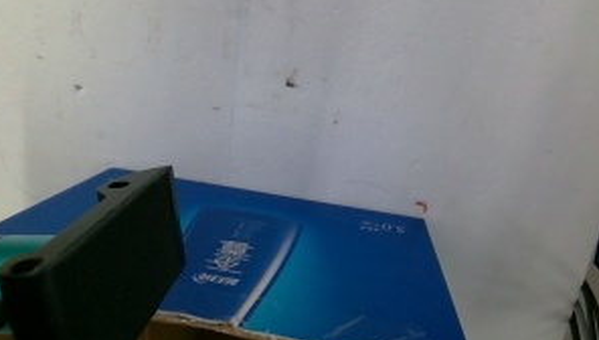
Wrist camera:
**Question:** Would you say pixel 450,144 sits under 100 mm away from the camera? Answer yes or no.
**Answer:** No.

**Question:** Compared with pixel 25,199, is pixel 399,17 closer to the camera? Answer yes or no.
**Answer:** Yes.

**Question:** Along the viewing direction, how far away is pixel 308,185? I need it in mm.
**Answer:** 339 mm.

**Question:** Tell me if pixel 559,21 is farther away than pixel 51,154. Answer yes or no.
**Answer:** No.

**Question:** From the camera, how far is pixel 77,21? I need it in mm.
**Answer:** 324 mm.

